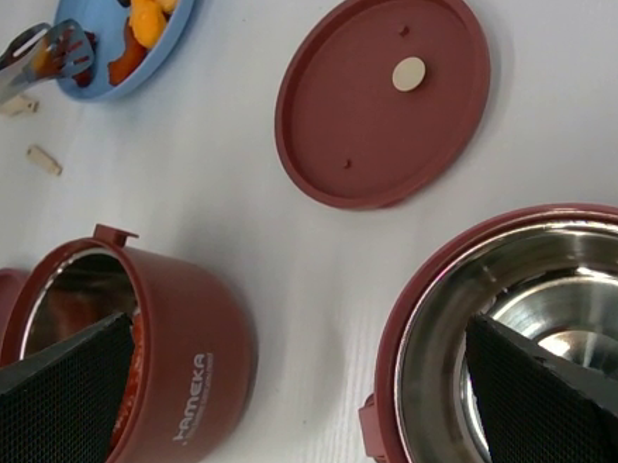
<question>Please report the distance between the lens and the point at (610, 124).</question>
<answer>26.8 cm.</answer>
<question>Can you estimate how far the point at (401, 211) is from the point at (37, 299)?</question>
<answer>24.0 cm.</answer>
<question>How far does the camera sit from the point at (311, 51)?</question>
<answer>37.9 cm.</answer>
